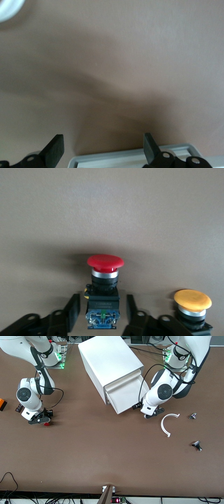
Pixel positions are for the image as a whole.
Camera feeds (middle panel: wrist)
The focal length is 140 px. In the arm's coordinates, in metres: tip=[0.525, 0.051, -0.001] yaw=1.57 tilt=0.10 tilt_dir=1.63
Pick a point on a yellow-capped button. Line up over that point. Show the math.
Yellow-capped button: pixel (192, 299)
Spot straight below the gripper: (103, 301)
Error right in the picture ≈ 0.103 m
Error up in the picture ≈ 0.003 m
Picture right, in the arm's axes = (cos(yaw), sin(yaw)) = (cos(1.57), sin(1.57)) = (0.001, 1.000)
Picture up, in the arm's axes = (-sin(yaw), cos(yaw)) = (-1.000, 0.001)
Move = error right × picture right + error up × picture up = 0.103 × (0.001, 1.000) + 0.003 × (-1.000, 0.001) = (-0.003, 0.103) m
New position = tip + move = (0.525, 0.051) + (-0.003, 0.103) = (0.522, 0.154) m
Distance to move = √((-0.003)² + 0.103²) = 0.103 m
Lined up before the move (within 0.02 m)? 0.103 ≥ 0.02, so no
